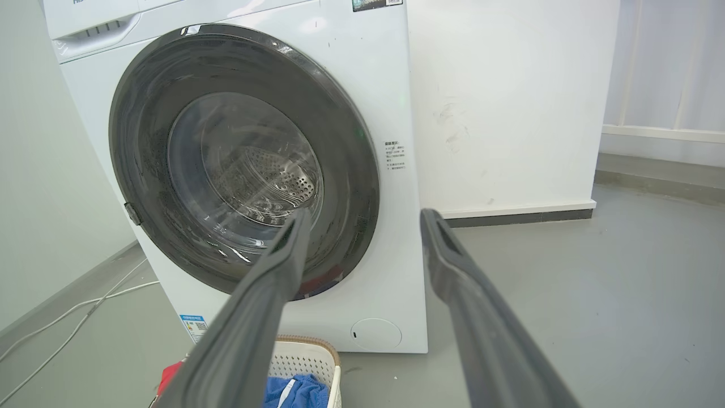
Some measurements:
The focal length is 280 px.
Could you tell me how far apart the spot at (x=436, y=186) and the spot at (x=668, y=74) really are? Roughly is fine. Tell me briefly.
That's roughly 115 cm.
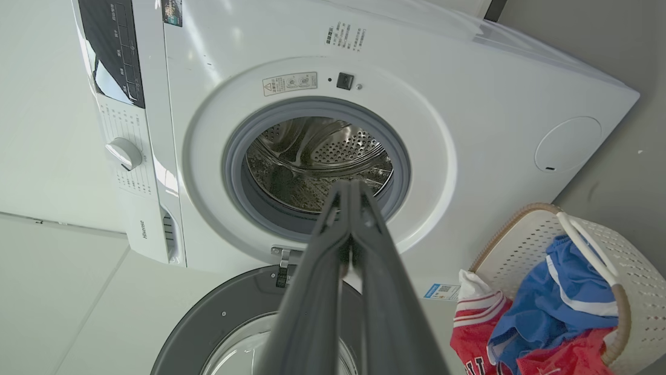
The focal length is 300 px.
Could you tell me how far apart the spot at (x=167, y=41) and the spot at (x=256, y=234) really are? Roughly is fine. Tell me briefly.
That's roughly 40 cm.
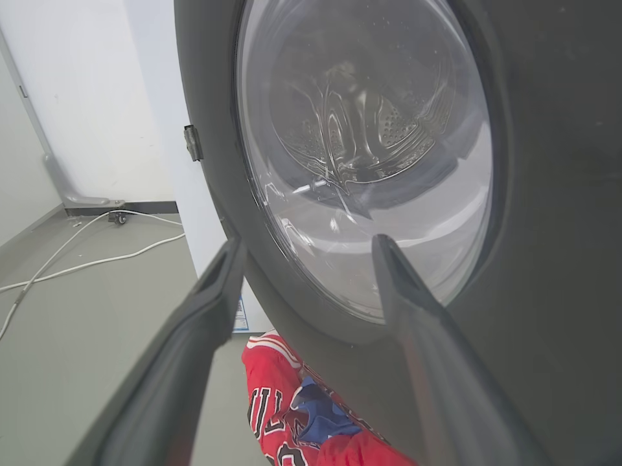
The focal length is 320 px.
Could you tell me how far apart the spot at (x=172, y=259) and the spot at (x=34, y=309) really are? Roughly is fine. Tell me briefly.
That's roughly 35 cm.
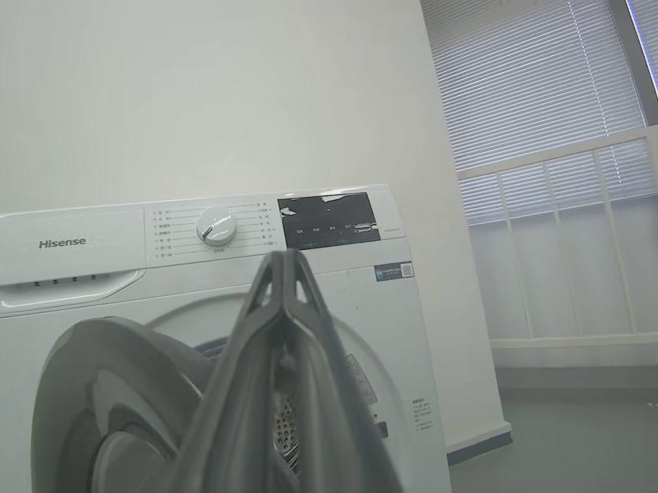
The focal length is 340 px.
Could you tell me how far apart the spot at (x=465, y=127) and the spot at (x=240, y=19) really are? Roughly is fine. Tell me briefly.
That's roughly 127 cm.
